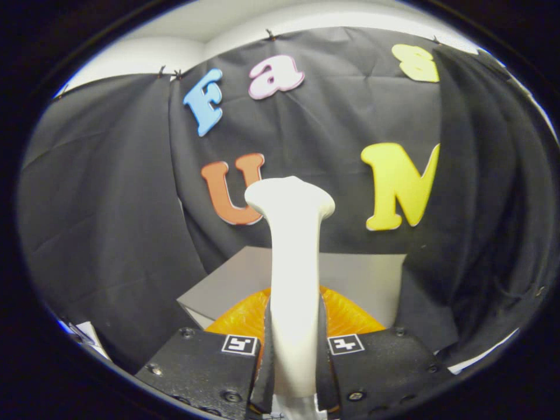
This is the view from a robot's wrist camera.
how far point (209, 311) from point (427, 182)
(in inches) 25.9 in
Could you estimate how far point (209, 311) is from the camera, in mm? 279 mm
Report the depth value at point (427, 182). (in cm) 42.1 cm
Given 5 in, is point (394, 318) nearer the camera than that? No
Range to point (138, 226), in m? 0.577 m
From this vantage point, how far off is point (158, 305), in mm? 587 mm
